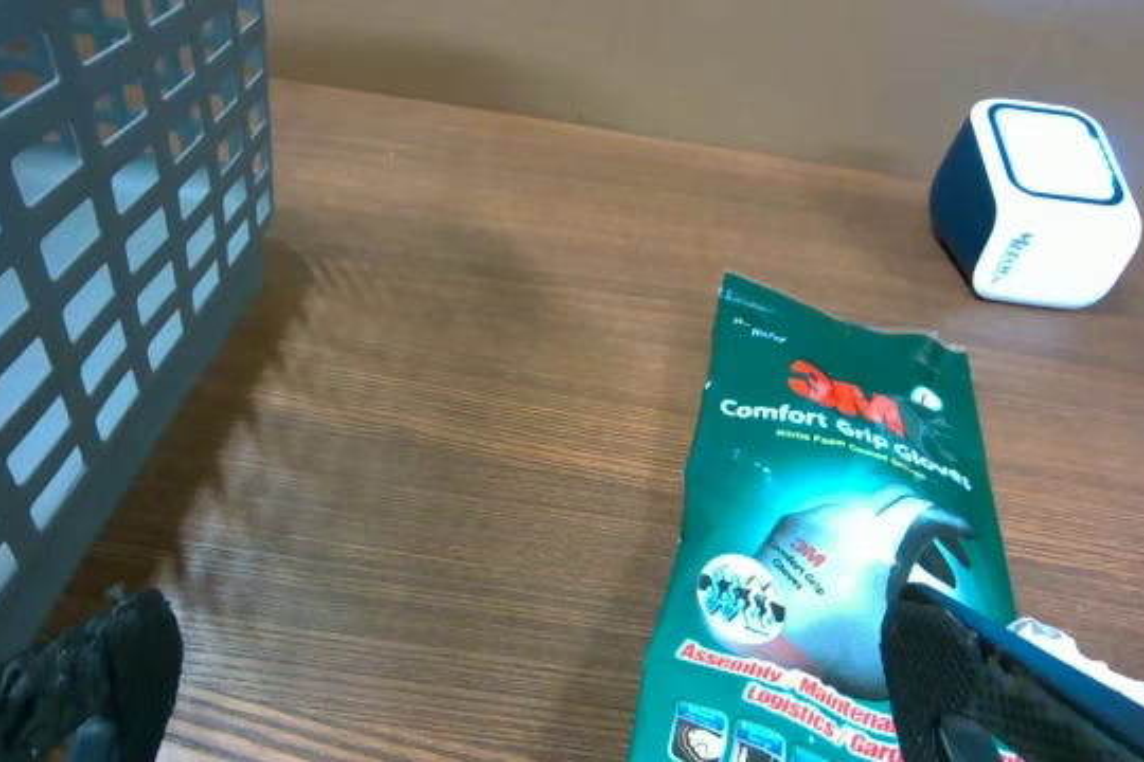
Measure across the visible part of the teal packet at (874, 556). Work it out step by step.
Actual span: about 13.1 cm
Edges: (685, 517), (1009, 584)
Apparent span = sqrt((1009 - 685)^2 + (584 - 517)^2) = 331 px
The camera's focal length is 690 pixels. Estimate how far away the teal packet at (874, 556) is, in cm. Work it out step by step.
Depth = focal length * actual span / apparent span = 690 * 13.1 / 331 = 27.3 cm
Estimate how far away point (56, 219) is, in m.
0.181
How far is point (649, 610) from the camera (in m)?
0.259
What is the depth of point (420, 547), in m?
0.271
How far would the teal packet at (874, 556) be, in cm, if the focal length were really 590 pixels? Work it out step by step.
Depth = focal length * actual span / apparent span = 590 * 13.1 / 331 = 23.4 cm
